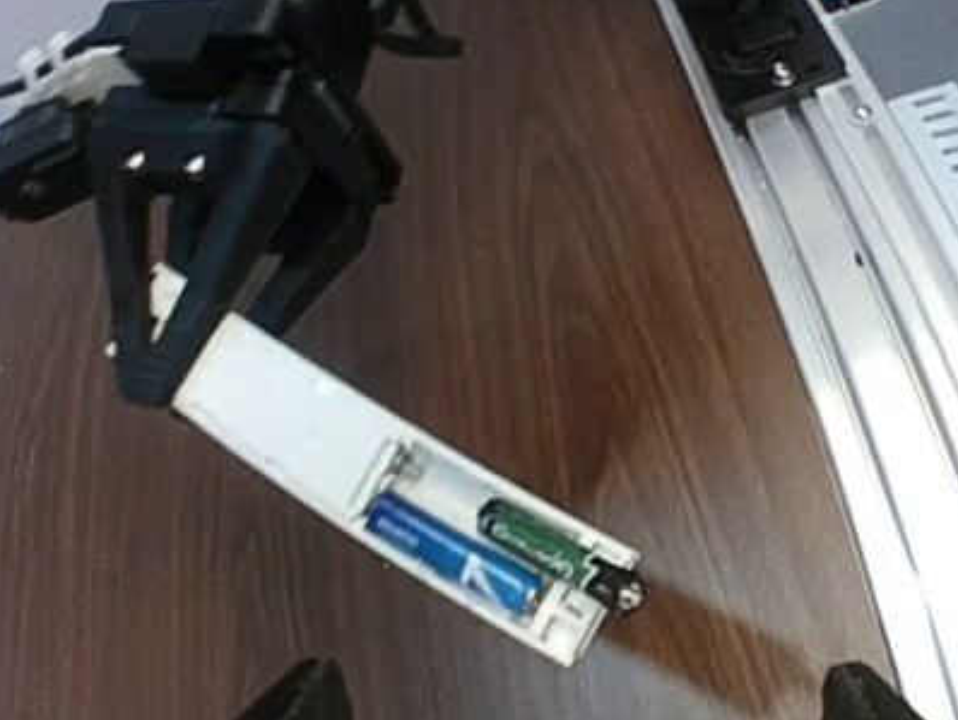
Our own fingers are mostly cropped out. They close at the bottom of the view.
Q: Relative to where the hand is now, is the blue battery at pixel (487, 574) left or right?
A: Looks like left.
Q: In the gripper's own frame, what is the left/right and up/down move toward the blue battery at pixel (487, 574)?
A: Shift 0.8 inches left and 1.6 inches down.
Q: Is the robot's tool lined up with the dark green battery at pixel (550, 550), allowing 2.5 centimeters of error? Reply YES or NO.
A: NO
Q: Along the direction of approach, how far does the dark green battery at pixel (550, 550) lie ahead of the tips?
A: Around 2.7 inches forward.
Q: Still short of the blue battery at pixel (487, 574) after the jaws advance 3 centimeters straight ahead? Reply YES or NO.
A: YES
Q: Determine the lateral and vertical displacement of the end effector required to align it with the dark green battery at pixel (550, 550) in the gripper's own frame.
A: Shift 0.3 inches left and 1.4 inches down.
